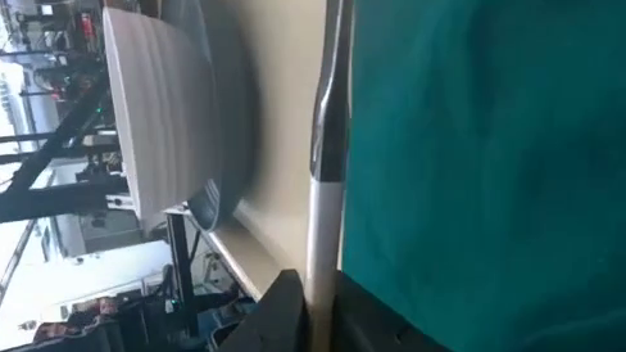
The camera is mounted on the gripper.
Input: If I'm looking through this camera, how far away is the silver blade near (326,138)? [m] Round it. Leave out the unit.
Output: 0.07
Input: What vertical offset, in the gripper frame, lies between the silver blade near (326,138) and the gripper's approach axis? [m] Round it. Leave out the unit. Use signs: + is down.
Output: -0.04
